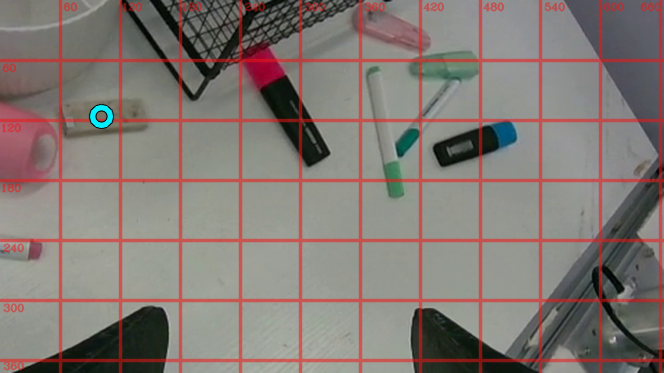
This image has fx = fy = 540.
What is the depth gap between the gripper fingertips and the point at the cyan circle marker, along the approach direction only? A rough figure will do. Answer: Approximately 218 mm.
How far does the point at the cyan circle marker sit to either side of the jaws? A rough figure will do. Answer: Left: 133 mm.
